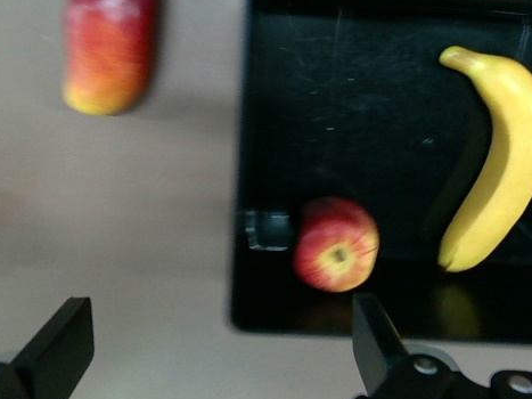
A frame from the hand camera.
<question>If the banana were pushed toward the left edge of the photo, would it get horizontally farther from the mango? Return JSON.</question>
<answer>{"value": "no"}</answer>
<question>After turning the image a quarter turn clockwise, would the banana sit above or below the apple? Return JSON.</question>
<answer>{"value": "below"}</answer>
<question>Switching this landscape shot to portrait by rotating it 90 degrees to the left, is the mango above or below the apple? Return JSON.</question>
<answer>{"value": "below"}</answer>
